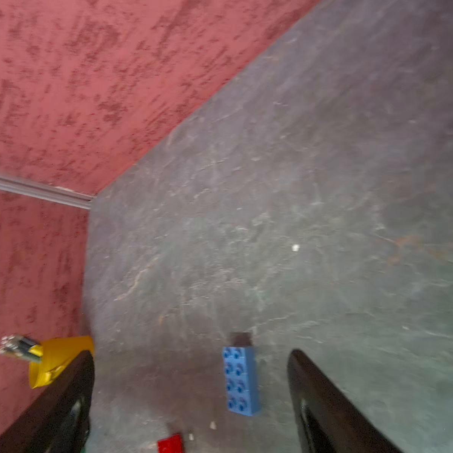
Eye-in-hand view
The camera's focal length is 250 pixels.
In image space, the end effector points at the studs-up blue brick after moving down.
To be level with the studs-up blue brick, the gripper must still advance 12.2 centimetres.
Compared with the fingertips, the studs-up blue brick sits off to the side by 5.7 centimetres right.
